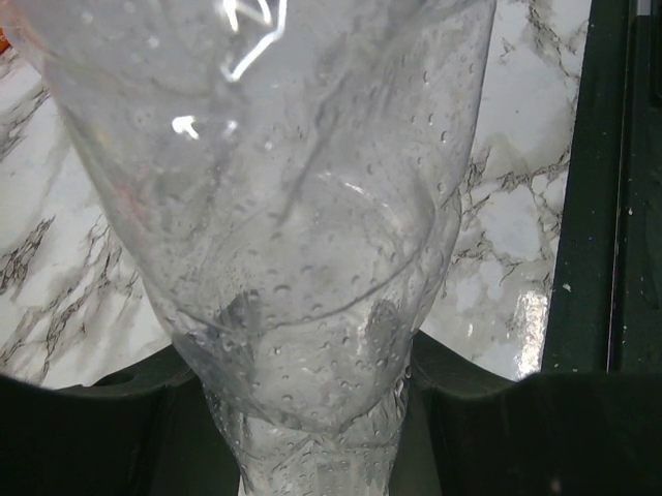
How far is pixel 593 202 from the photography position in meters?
0.272

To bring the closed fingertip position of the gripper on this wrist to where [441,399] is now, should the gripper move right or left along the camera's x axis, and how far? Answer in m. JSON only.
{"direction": "right", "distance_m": 0.022}

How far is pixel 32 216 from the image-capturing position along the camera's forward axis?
33.7cm

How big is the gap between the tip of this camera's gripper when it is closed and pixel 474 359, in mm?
127

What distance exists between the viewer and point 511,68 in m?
0.335

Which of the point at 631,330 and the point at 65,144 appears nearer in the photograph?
the point at 631,330

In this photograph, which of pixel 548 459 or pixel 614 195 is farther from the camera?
pixel 614 195

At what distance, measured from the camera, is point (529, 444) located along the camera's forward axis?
39 millimetres

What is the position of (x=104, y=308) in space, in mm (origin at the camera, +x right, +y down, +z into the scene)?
(-162, 39, 284)

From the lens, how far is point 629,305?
235 mm

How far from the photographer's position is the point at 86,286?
0.295 metres

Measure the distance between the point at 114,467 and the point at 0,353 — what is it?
0.994ft

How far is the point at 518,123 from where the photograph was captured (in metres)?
0.307

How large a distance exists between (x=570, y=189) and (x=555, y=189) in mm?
12

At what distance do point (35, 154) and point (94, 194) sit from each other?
3.77 inches

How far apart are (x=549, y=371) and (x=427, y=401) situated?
0.647 ft

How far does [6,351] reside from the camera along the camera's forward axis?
0.914 ft

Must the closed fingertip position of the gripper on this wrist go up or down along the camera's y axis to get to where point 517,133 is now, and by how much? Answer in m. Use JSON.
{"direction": "up", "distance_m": 0.108}

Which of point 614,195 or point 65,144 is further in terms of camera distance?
point 65,144

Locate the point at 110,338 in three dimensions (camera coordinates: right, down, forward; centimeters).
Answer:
(-15.1, 5.8, 27.2)

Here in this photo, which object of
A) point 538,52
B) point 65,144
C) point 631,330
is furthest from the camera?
point 65,144

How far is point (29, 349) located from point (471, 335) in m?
0.294

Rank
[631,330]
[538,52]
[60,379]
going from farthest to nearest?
[538,52], [60,379], [631,330]

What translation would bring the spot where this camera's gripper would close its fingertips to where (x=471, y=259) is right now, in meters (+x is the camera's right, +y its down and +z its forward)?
(0.095, -0.014, 0.111)

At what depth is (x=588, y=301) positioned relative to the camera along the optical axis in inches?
9.54

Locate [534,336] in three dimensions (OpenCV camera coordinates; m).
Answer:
(0.116, 0.048, 0.233)

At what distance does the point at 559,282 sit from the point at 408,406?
8.18 inches
